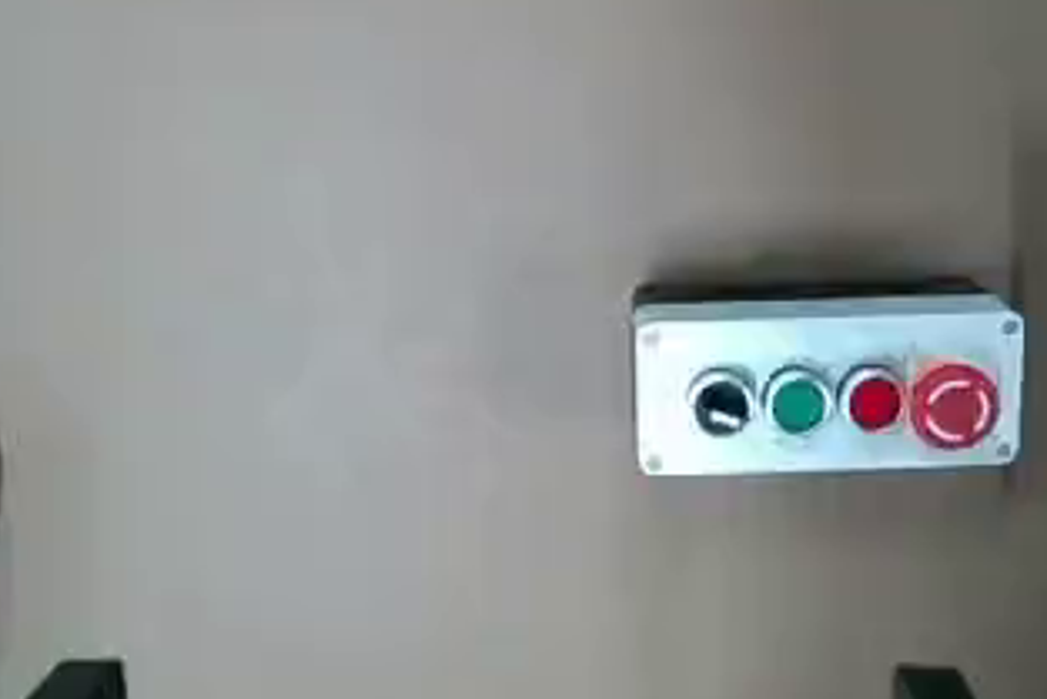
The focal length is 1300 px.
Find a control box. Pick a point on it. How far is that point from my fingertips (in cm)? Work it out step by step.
Where the fingertips would meet: pixel (518, 687), depth ≈ 15.6 cm
Control box: pixel (898, 379), depth ≈ 56.5 cm
Forward = object depth − fingertip depth = 56.5 − 15.6 = 40.9 cm
Right of the fingertips ≈ 14.3 cm
Down from the fingertips ≈ -0.1 cm
Total distance = √(forward² + right² + down²) = √(40.9² + 14.3² + (-0.1)²) = 43.3 cm
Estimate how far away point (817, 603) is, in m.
0.67
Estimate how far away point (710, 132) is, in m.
0.61
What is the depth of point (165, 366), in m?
0.64
